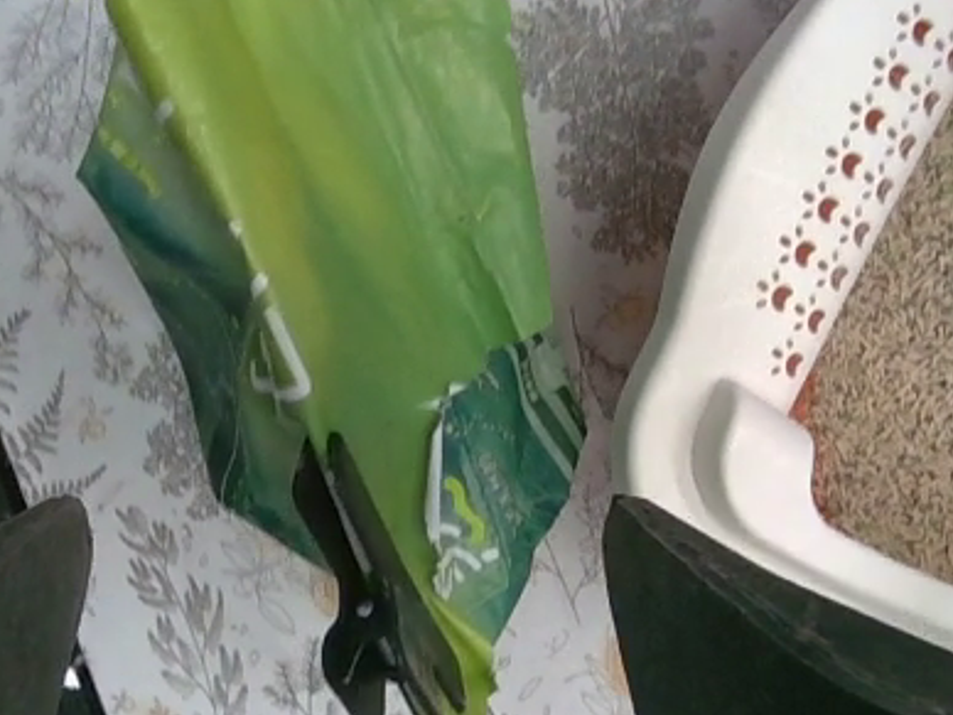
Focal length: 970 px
The approach depth from the fingertips to the green bag at <308, 170> is about 10.4 centimetres.
Laterally, the green bag at <308, 170> lies away from the gripper tips by 1.0 centimetres to the left.
